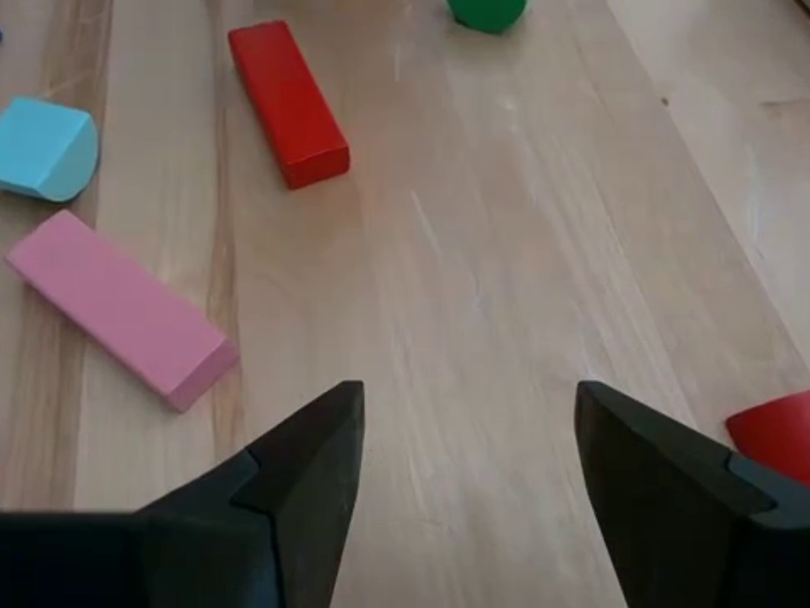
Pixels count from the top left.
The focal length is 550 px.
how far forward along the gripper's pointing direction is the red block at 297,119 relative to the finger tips 11.5 centimetres
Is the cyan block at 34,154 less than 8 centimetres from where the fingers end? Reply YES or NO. NO
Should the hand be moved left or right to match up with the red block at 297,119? Left
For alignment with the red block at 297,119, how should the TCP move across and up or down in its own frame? Left: 5.5 centimetres, then up: 5.0 centimetres
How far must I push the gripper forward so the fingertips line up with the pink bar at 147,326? 5.0 centimetres
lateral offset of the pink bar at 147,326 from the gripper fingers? Left: 8.9 centimetres
